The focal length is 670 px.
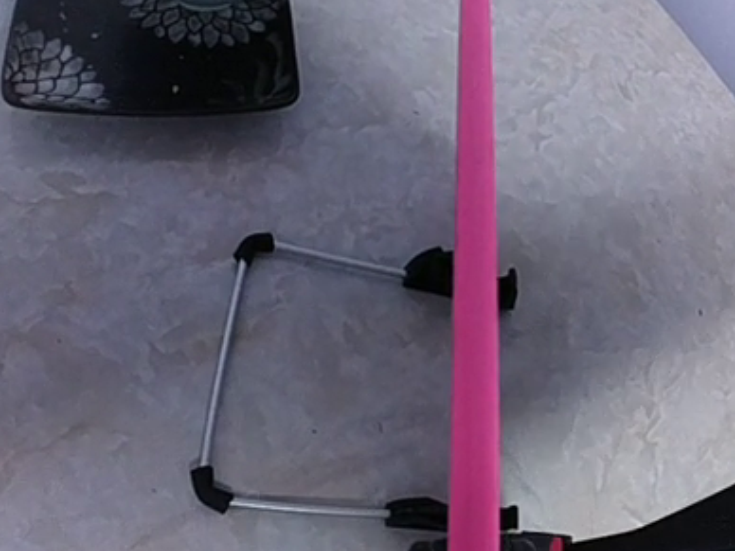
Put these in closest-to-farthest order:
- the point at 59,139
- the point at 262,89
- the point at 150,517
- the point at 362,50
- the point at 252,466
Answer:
1. the point at 150,517
2. the point at 252,466
3. the point at 59,139
4. the point at 262,89
5. the point at 362,50

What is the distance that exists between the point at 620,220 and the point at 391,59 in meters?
0.217

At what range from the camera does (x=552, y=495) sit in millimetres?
368

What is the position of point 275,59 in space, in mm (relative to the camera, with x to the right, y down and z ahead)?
(-64, -144, 433)

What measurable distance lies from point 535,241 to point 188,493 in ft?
0.924

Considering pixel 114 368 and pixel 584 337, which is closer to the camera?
pixel 114 368

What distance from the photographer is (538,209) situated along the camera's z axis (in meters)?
0.468

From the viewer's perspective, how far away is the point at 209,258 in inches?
14.80

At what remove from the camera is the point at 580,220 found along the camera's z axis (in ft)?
1.562

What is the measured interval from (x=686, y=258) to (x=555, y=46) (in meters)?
0.229

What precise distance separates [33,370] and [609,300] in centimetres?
36.9

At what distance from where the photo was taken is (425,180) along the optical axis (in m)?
0.449

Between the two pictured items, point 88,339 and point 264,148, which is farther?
point 264,148

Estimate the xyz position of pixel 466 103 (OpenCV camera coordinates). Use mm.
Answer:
(17, -29, 111)

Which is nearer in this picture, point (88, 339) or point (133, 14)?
point (88, 339)

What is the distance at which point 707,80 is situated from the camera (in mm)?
637

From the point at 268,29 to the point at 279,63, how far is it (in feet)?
0.120

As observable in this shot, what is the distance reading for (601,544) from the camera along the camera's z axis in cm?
18.6

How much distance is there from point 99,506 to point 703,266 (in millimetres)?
467

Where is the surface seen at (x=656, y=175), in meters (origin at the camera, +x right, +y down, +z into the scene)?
(0.246, -0.085, 0.530)

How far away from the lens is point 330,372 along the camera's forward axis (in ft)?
1.206

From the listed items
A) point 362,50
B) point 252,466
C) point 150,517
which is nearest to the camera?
point 150,517

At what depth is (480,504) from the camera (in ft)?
0.258
